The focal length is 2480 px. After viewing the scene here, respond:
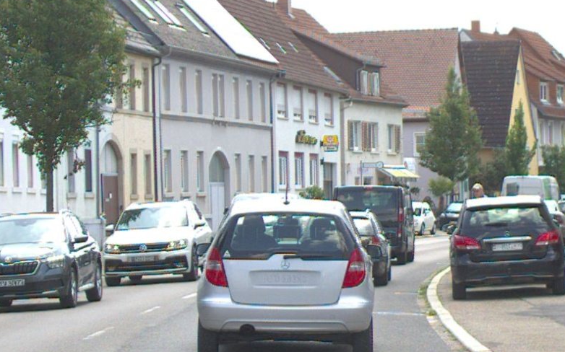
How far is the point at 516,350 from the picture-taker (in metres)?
24.0

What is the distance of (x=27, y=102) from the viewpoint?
213 ft

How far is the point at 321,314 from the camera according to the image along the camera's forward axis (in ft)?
77.6

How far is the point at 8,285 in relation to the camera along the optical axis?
3804cm

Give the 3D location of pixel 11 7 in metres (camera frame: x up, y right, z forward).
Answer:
(4.27, -6.91, 63.09)

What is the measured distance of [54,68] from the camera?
5424 centimetres

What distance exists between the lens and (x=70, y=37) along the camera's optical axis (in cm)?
5520

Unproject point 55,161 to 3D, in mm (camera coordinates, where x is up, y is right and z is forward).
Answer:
(397, -6356, 69113)

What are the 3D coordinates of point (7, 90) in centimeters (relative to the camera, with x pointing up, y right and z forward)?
(213, -692, 6228)

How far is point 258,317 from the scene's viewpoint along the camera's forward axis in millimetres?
23701

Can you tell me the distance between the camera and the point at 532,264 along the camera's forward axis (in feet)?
124

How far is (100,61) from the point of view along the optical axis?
5436 cm
